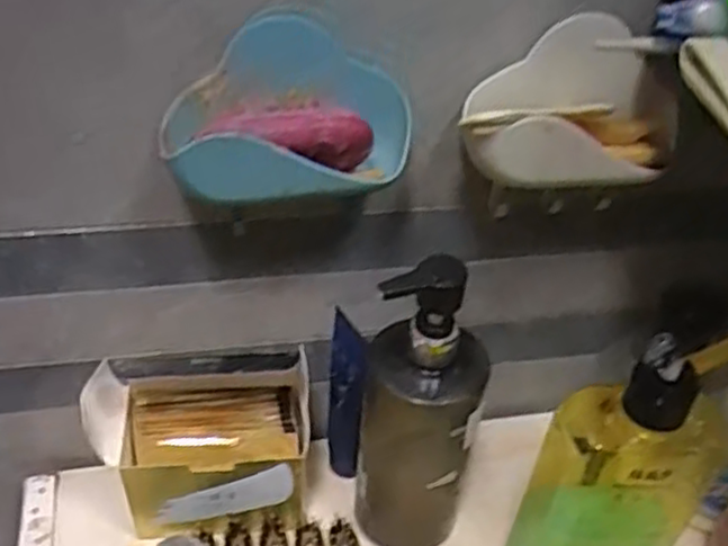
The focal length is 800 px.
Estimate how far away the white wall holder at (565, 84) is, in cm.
40.6
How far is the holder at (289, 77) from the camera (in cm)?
38.4
